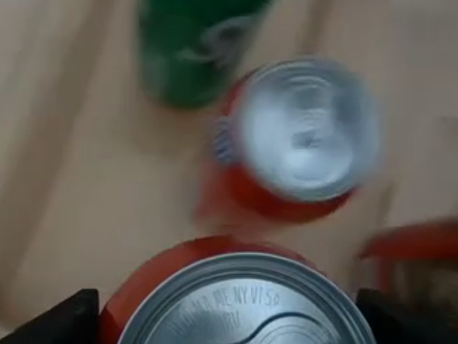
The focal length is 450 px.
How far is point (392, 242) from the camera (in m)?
0.253
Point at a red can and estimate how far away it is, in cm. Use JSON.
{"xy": [295, 142], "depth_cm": 16.5}
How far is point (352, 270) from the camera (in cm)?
28.5
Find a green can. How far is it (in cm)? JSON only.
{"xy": [197, 17], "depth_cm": 18.2}
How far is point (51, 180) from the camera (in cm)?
27.2
